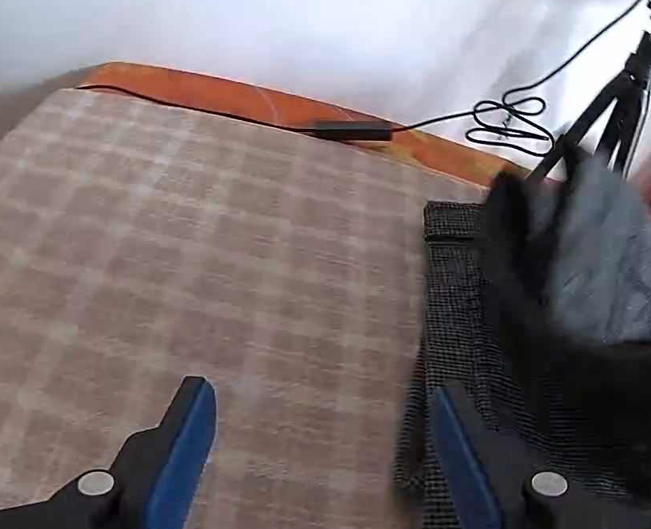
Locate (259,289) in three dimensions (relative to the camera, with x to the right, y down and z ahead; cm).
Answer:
(-3.4, 1.3, 25.3)

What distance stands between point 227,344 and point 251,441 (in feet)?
0.169

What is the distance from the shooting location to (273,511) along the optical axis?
6.58 inches

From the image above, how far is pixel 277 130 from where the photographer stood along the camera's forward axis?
0.381 metres

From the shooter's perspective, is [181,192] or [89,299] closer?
[89,299]

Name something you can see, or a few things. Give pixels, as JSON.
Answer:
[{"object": "pants", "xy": [560, 307]}]

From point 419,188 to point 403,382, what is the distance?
0.592ft

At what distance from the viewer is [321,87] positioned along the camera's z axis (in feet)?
1.461

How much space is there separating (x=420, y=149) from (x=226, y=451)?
0.336 m

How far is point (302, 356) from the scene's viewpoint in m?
0.229

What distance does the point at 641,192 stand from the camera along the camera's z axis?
47.5 centimetres

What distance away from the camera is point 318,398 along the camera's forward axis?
0.215 meters

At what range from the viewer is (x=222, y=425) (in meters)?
0.191

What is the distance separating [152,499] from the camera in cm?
7.1

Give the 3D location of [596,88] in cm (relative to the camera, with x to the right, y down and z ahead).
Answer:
(27.1, -17.4, 41.2)

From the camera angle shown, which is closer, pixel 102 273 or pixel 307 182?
pixel 102 273

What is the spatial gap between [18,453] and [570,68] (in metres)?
0.508

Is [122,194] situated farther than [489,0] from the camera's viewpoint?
No
